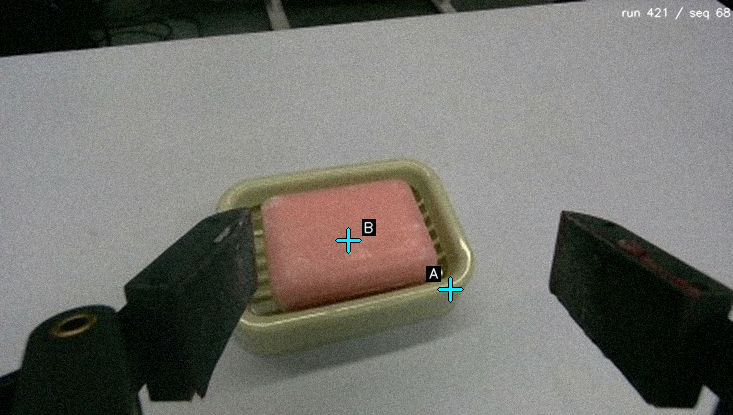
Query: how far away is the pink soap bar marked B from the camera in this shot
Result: The camera is separated from the pink soap bar marked B by 0.171 meters.
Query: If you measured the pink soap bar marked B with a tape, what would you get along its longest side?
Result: Judging from the image, the pink soap bar marked B is about 0.075 meters long.
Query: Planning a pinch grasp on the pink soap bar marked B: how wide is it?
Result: The pink soap bar marked B measures 0.053 meters across.
